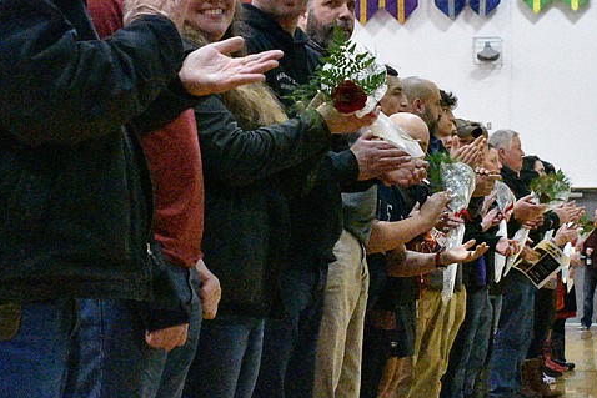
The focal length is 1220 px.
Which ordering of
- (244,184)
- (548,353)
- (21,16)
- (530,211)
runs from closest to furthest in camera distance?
1. (21,16)
2. (244,184)
3. (530,211)
4. (548,353)

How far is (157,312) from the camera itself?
2241 millimetres

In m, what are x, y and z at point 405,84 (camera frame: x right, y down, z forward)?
(0.41, -0.45, 4.72)

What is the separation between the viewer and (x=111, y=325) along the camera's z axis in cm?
222

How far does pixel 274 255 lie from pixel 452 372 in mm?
3158

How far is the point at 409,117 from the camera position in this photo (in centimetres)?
420

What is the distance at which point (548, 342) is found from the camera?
10477 mm

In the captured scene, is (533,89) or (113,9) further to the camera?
(533,89)

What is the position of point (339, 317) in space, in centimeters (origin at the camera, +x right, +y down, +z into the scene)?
(12, 34, 356)

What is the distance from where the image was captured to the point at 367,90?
2.98 meters

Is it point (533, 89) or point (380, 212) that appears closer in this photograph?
point (380, 212)

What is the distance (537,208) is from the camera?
647cm

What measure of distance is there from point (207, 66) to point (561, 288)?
783 centimetres

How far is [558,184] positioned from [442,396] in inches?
80.6

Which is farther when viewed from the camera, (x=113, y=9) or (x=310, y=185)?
(x=310, y=185)

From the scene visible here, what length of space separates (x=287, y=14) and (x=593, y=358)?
9.19 meters

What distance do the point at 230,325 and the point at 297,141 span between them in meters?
0.45

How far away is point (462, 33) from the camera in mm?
18536

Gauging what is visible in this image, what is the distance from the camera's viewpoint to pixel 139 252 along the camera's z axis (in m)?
1.93

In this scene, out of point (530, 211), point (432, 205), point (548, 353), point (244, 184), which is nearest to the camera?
point (244, 184)

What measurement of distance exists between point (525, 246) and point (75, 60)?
536cm

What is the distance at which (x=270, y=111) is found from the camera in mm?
3151

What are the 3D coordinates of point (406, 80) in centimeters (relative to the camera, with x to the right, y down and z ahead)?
(43, -47, 487)
